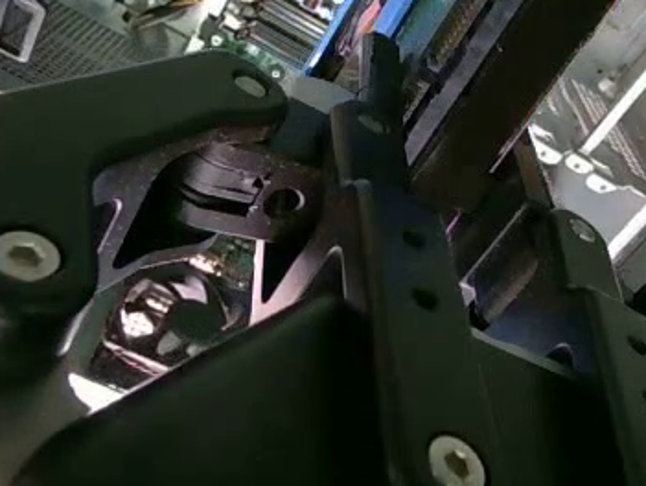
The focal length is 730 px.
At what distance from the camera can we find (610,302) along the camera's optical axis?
0.329 feet

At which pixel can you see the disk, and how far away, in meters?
(508, 0), 0.117 meters

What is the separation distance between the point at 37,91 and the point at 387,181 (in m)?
0.05

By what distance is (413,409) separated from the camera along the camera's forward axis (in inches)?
2.78

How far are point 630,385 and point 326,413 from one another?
3.8cm

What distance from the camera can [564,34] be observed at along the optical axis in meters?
0.12

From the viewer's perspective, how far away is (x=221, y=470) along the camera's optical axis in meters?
0.07

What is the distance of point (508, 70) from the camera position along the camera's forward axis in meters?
0.12

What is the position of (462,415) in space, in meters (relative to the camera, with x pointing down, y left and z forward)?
(0.017, -0.014, 0.073)

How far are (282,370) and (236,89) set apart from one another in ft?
0.17

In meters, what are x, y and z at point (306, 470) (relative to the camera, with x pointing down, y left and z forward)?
(0.021, 0.001, 0.069)

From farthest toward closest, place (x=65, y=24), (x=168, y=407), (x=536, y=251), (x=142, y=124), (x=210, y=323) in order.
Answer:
(x=210, y=323), (x=65, y=24), (x=536, y=251), (x=142, y=124), (x=168, y=407)

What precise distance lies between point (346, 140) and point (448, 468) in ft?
0.19

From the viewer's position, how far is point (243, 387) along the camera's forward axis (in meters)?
0.07

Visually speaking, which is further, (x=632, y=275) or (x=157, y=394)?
(x=632, y=275)

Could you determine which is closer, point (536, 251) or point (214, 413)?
point (214, 413)

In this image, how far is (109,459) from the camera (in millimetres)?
63

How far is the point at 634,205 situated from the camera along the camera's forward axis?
349mm
